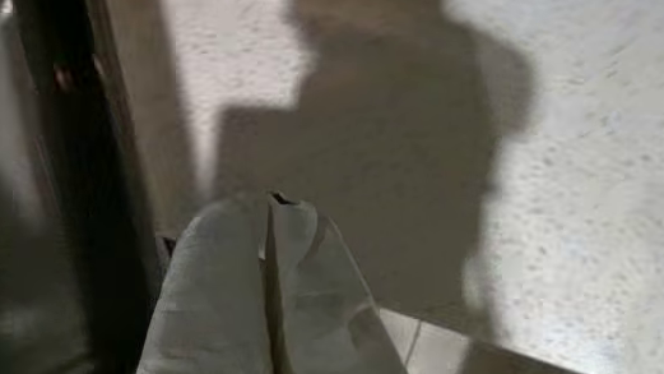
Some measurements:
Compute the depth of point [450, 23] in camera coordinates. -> Approximately 39.7 centimeters
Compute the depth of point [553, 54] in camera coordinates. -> Approximately 39.7 centimeters
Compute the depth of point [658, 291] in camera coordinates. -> Approximately 39.1 centimeters
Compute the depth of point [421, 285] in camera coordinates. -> Approximately 39.0 centimeters
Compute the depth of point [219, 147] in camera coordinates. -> Approximately 39.1 centimeters
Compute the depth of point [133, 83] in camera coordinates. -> Approximately 39.3 centimeters
